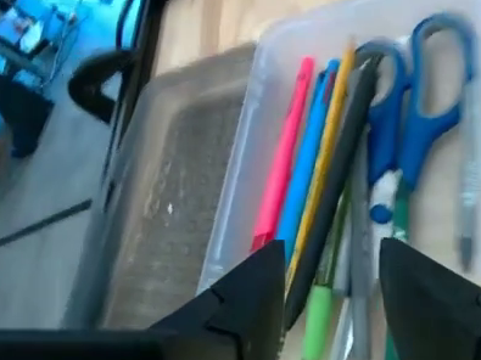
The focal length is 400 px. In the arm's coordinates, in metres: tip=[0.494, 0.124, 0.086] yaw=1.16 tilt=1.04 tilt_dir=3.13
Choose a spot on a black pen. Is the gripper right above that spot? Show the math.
Black pen: at (353, 125)
Where the gripper would land: (430, 322)
Offset right in the picture ≈ -0.013 m
Offset up in the picture ≈ 0.096 m
Picture right, in the arm's axes = (cos(yaw), sin(yaw)) = (cos(1.16), sin(1.16)) = (0.399, 0.917)
Picture up, in the arm's axes = (-sin(yaw), cos(yaw)) = (-0.917, 0.399)
Move = offset right × picture right + offset up × picture up = -0.013 × (0.399, 0.917) + 0.096 × (-0.917, 0.399) = (-0.093, 0.026) m
Target = tip + move = (0.494, 0.124) + (-0.093, 0.026) = (0.401, 0.150) m
Length of the move = √((-0.093)² + 0.026²) = 0.097 m
Lined up (within 0.02 m)? 0.097 ≥ 0.02, so no
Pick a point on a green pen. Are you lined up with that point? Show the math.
Green pen: at (322, 299)
Where the gripper would land: (430, 322)
Offset right in the picture ≈ -0.044 m
Offset up in the picture ≈ 0.013 m
Picture right, in the arm's axes = (cos(yaw), sin(yaw)) = (cos(1.16), sin(1.16)) = (0.399, 0.917)
Picture up, in the arm's axes = (-sin(yaw), cos(yaw)) = (-0.917, 0.399)
Move = offset right × picture right + offset up × picture up = -0.044 × (0.399, 0.917) + 0.013 × (-0.917, 0.399) = (-0.029, -0.035) m
Target = tip + move = (0.494, 0.124) + (-0.029, -0.035) = (0.465, 0.089) m
Length of the move = √((-0.029)² + (-0.035)²) = 0.045 m
Lined up (within 0.02 m)? 0.045 ≥ 0.02, so no
